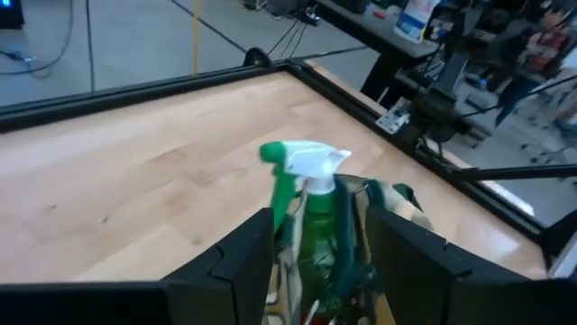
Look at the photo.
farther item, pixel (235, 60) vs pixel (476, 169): pixel (235, 60)
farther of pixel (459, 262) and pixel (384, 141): pixel (384, 141)
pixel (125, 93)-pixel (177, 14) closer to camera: pixel (125, 93)
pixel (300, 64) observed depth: 81 cm
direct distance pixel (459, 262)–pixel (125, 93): 50 cm
